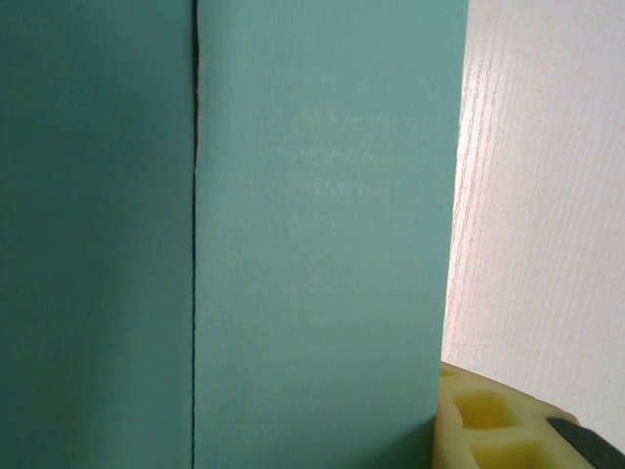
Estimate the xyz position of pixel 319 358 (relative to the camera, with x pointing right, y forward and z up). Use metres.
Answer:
(0.002, 0.066, -0.021)

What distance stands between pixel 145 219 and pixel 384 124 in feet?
0.140

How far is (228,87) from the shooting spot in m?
0.061

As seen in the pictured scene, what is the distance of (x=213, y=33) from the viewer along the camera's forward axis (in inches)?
2.37

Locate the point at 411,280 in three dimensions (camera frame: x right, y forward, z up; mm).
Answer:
(18, 68, -8)

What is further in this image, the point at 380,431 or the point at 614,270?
the point at 614,270

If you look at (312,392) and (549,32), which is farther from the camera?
(549,32)

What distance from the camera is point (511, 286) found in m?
0.178

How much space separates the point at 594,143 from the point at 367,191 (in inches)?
6.71

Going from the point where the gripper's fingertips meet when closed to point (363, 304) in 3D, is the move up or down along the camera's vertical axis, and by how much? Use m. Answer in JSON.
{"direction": "up", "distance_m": 0.022}

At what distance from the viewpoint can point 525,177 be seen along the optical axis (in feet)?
0.569

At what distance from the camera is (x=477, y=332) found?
0.177 metres

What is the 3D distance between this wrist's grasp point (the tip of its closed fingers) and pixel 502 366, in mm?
129

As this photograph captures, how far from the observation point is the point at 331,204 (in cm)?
6.5

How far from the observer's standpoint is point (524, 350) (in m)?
0.182

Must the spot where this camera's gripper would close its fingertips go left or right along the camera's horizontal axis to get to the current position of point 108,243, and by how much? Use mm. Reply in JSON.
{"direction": "left", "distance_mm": 33}

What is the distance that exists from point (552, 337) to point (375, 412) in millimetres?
159

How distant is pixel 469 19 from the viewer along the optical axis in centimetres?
16.2

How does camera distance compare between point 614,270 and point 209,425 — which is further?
point 614,270

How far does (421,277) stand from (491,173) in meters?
0.125

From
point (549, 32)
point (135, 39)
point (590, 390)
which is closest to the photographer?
point (135, 39)

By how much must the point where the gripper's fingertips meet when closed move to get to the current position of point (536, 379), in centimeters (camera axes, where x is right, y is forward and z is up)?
(10.9, 9.2, -3.6)

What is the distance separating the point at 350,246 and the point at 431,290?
0.017m

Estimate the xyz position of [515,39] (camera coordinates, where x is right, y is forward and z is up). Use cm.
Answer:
(9.0, 16.6, 8.5)

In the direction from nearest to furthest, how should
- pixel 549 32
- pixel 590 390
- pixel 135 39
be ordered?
pixel 135 39
pixel 549 32
pixel 590 390

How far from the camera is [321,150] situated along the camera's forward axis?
0.210 feet

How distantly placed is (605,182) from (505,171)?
54 mm
